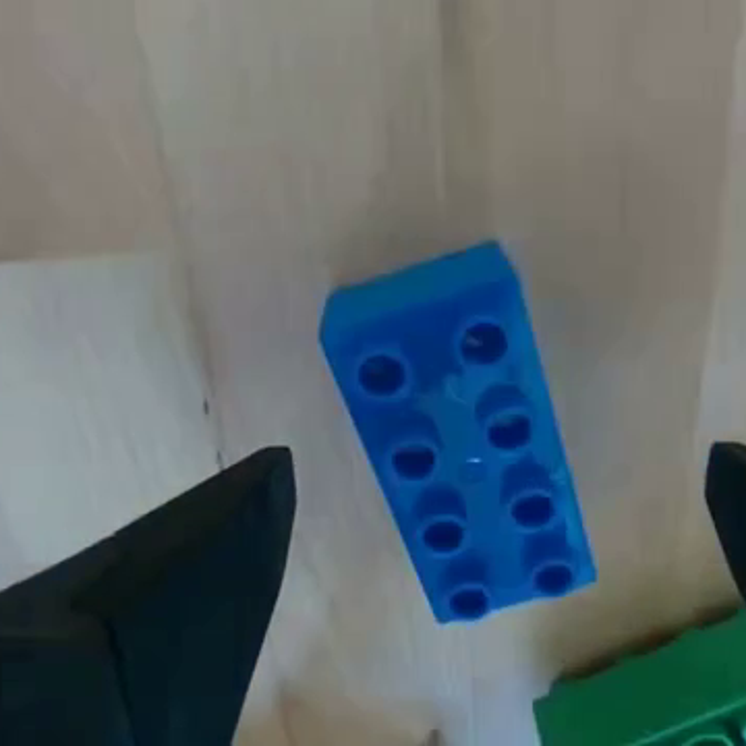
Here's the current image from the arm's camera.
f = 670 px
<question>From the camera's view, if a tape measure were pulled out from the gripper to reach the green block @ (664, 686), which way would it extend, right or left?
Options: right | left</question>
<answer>right</answer>
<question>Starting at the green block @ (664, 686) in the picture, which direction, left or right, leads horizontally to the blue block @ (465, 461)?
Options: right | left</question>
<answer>left</answer>
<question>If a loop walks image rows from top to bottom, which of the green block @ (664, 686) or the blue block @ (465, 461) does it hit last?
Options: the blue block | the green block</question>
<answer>the green block</answer>
